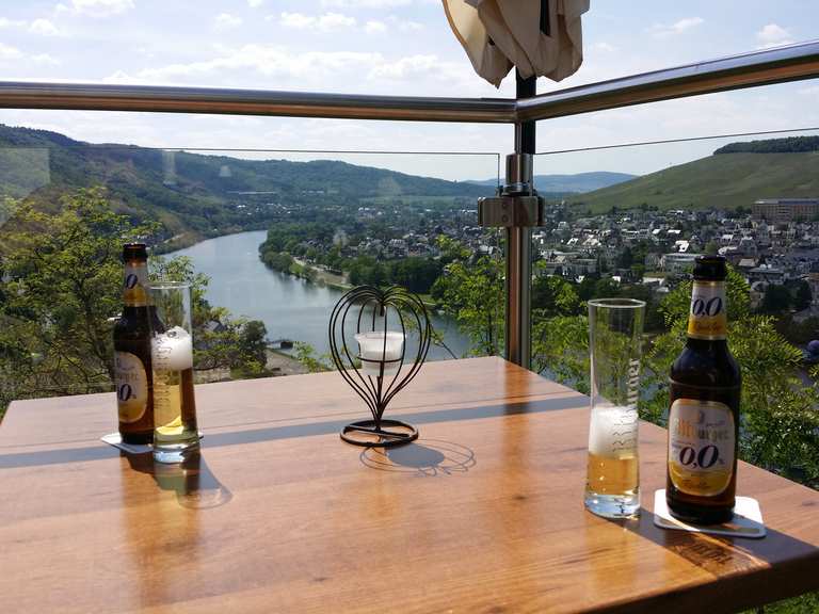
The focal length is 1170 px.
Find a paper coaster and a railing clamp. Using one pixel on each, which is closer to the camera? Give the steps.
Paper coaster: at (732, 529), depth ≈ 100.3 cm
Railing clamp: at (513, 198), depth ≈ 161.7 cm
Depths: 100.3 < 161.7
Closer to the camera: paper coaster
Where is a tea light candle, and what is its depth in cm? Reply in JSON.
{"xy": [380, 351], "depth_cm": 127.3}
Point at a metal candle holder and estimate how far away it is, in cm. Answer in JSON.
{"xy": [381, 365], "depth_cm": 127.3}
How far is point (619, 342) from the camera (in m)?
1.025
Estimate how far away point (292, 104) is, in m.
1.539
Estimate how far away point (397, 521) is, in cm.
102.6
